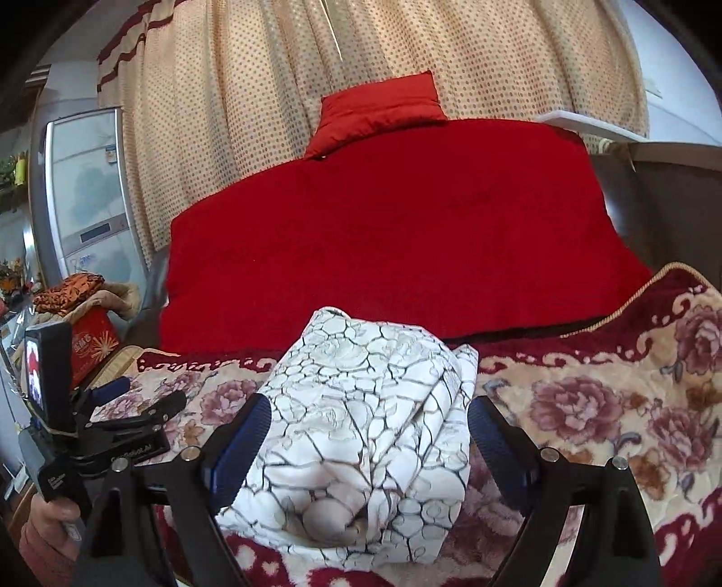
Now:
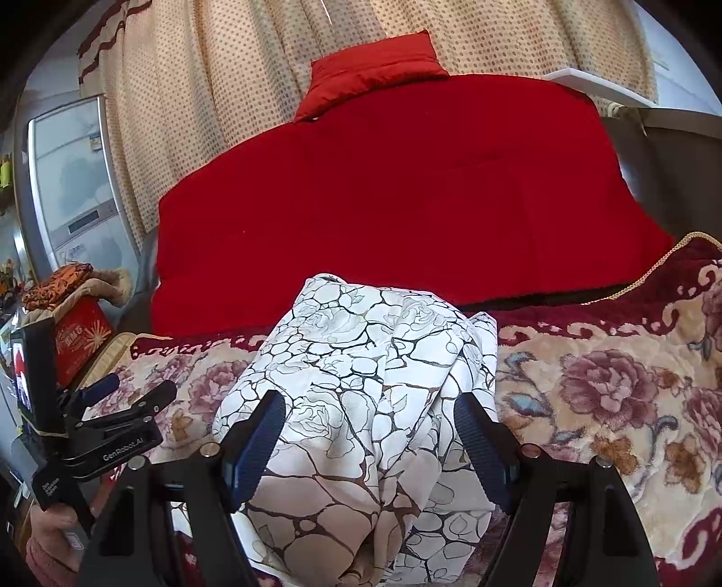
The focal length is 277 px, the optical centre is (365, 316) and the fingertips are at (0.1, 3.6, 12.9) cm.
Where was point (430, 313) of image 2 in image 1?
[419, 346]
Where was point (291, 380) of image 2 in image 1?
[304, 394]
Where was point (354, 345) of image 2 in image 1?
[357, 369]
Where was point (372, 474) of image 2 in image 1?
[366, 463]
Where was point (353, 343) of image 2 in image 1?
[356, 368]
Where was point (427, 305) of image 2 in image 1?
[417, 340]
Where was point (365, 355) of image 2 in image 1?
[366, 377]
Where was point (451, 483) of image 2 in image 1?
[429, 477]
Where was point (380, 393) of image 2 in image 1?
[377, 404]
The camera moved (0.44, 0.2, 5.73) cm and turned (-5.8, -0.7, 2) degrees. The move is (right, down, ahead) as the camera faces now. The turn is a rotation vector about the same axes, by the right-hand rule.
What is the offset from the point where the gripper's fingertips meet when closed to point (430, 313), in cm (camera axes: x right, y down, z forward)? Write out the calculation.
Same point in image 1: (419, 346)
Lens distortion: small
Corrected for the turn = (419, 346) rotated by (5.8, 0.7, -2) degrees = (423, 316)
Disparity in x = 423 - 430 = -7 px, too small to triangulate
Depth ~ 22.8 cm
Right of the camera ~ 5.5 cm
Down from the camera ~ -0.3 cm
From the fingertips = (right, down, depth) - fingertips = (5.5, -0.3, 22.8) - (0.1, 3.6, 12.9) = (5.4, -3.9, 9.9) cm
If I closed now, would that point be between the fingertips? no
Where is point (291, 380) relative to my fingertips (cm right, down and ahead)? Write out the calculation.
Same point in image 1: (304, 394)
Lens distortion: small
Corrected for the turn = (304, 394) rotated by (5.8, 0.7, -2) degrees = (311, 366)
Disparity in x = 311 - 291 = 20 px
Pixels from centre = 311 - 365 = -54 px
Depth = (focal length * move right - pixels from centre * move ahead) / disparity = (277 * 0.44 - (-54) * 5.73) / 20 = (121.88 - (-309.42)) / 20 = 431.3 / 20 = 21.6 cm
Right of the camera ~ -6.0 cm
Down from the camera ~ 5.2 cm
From the fingertips = (right, down, depth) - fingertips = (-6.0, 5.2, 21.6) - (0.1, 3.6, 12.9) = (-6.1, 1.6, 8.7) cm
If I closed now, would that point be between the fingertips? no
